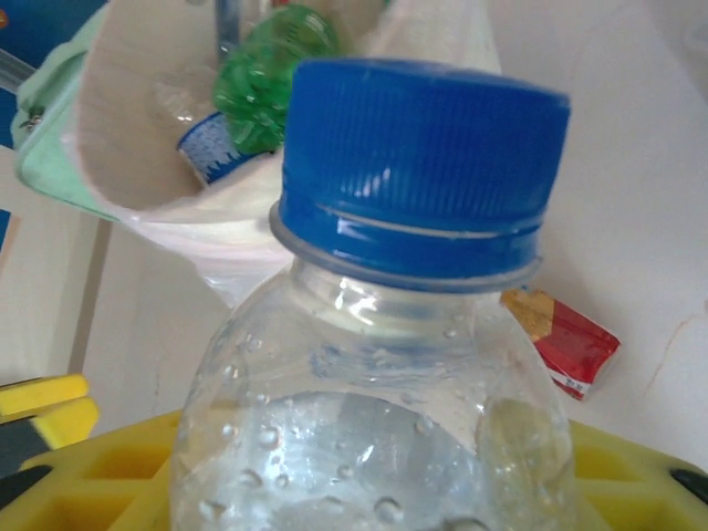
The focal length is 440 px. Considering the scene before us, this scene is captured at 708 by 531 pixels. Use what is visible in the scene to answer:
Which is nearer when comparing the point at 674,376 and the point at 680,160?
the point at 674,376

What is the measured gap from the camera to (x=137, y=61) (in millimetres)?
323

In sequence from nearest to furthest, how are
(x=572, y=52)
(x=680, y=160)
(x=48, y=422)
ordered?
(x=48, y=422)
(x=680, y=160)
(x=572, y=52)

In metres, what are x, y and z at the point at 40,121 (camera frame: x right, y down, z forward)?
(-0.355, -0.165, 0.491)

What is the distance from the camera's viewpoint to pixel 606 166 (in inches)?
15.27

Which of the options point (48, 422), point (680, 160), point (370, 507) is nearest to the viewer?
point (370, 507)

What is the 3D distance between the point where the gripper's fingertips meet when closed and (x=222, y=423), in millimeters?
34

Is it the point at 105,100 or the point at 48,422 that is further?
the point at 105,100

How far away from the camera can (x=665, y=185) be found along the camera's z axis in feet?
1.184

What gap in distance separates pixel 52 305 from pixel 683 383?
886 mm

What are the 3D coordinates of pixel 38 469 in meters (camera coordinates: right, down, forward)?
(-0.046, 0.030, 0.063)

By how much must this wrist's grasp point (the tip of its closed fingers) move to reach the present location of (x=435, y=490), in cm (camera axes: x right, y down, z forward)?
(1.0, -0.2, -3.4)

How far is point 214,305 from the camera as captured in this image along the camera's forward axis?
0.597m

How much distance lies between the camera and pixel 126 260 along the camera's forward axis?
2.420ft

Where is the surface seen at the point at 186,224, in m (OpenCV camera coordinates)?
(-0.073, -0.018, 0.192)

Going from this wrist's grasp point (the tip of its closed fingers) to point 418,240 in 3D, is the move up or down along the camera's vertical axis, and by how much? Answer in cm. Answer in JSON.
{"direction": "up", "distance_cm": 3.8}

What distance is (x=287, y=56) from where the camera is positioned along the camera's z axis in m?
0.227

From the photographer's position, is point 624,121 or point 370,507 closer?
point 370,507

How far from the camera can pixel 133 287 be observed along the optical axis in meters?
0.708

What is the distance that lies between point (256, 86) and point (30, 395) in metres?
0.283

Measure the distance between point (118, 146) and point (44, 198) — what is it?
605 millimetres

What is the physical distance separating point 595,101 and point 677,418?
0.933 ft

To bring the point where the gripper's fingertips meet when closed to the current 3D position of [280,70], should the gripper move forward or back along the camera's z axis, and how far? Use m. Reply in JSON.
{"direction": "forward", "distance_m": 0.126}

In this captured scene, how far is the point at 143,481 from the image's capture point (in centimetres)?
6.0

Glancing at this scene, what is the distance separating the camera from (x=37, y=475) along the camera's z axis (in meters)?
0.062

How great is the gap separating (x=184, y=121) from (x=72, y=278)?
1.944ft

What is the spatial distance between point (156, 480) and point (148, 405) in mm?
631
